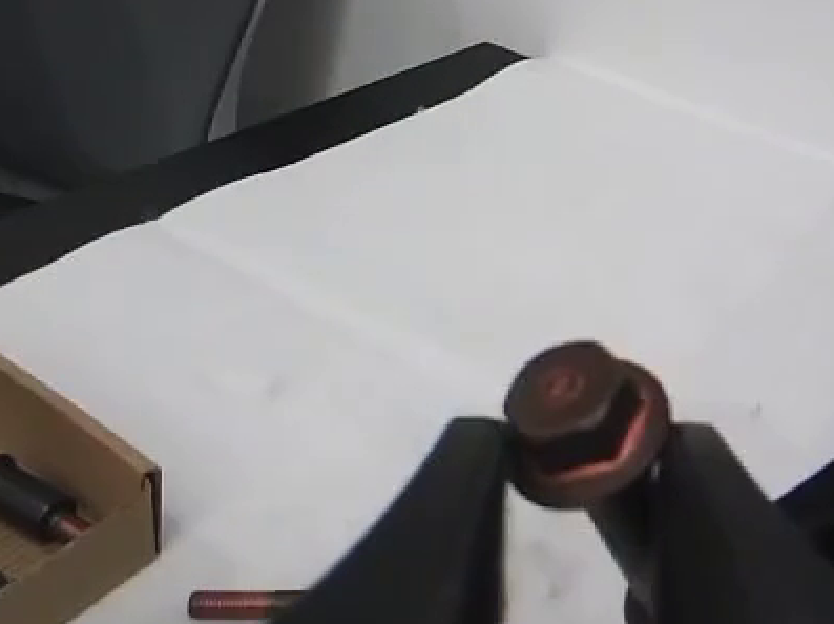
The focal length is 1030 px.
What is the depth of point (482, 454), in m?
0.105
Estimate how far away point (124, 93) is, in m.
0.958
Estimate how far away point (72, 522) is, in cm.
38.1
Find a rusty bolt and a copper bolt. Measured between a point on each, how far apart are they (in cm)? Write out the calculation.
Rusty bolt: at (587, 412), depth ≈ 10.9 cm
Copper bolt: at (213, 606), depth ≈ 36.6 cm
Gap across the image ≈ 17.0 cm
Depth gap = 36.6 − 10.9 = 25.7 cm
Total distance = √(gap across the image² + depth gap²) = √(17.0² + 25.7²) = 30.8 cm
